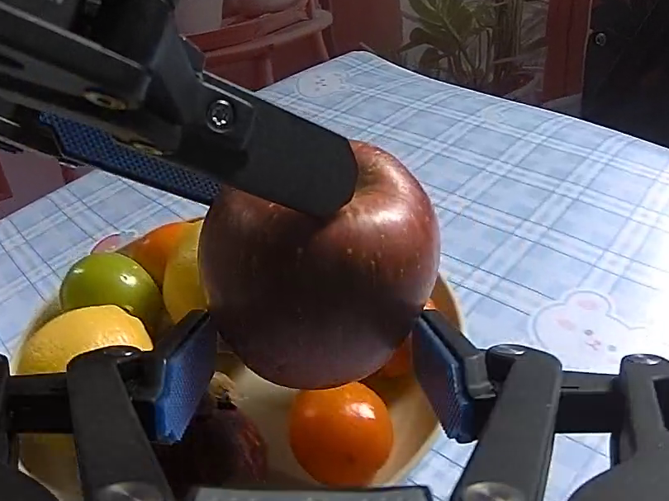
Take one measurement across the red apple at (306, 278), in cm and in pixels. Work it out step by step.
Actual span ≈ 5.3 cm
Edge pixels: (211, 313), (438, 231)
Span in the image = sqrt((438 - 211)^2 + (313 - 231)^2) = 241 px
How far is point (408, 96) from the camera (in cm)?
49.3
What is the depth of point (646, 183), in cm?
34.2
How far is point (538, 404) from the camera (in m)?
0.08
